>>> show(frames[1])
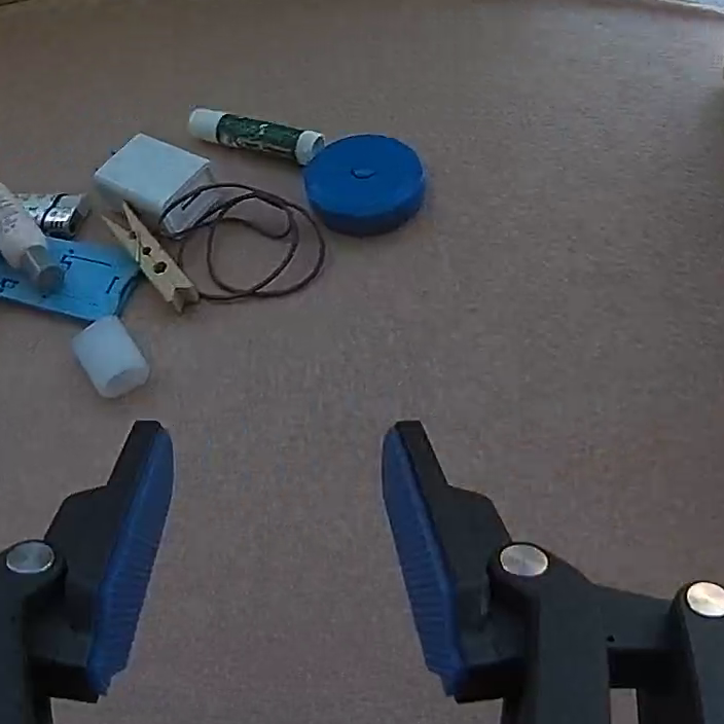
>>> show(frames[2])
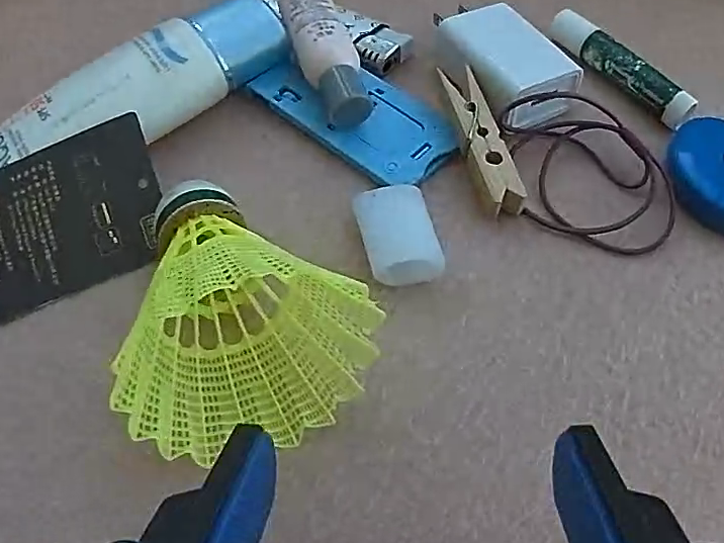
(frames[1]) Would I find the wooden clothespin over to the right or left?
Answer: left
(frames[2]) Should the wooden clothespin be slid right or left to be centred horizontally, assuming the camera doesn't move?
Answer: left
